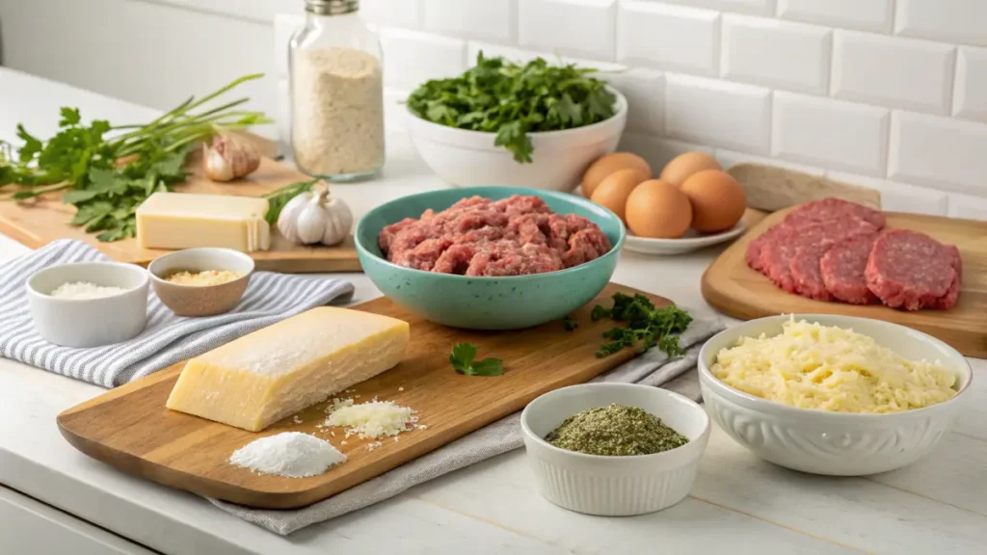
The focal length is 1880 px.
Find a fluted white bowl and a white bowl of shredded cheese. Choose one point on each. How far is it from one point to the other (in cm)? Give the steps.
Fluted white bowl: at (825, 427), depth ≈ 111.6 cm
White bowl of shredded cheese: at (833, 391), depth ≈ 113.4 cm
Offset in the image plane ≈ 2.2 cm
Depth offset = 113.4 − 111.6 = 1.8 cm
Total distance = √(offset in the image plane² + depth offset²) = √(2.2² + 1.8²) = 2.8 cm
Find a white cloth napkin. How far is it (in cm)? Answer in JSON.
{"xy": [482, 441], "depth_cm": 120.0}
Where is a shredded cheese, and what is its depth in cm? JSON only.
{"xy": [832, 372], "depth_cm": 115.3}
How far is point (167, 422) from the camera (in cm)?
120.4
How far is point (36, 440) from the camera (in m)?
1.210
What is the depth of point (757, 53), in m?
1.602
